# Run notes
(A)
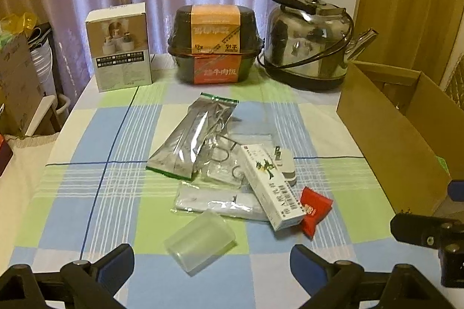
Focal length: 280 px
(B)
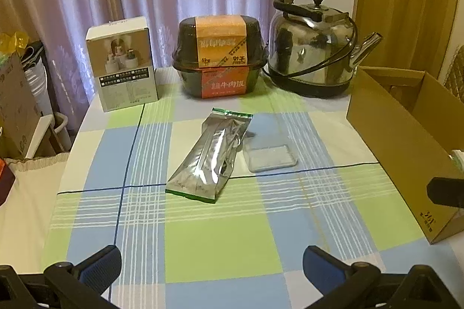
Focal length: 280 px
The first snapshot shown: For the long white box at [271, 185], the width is 5 cm.
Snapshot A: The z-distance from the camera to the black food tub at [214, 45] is 53 cm.
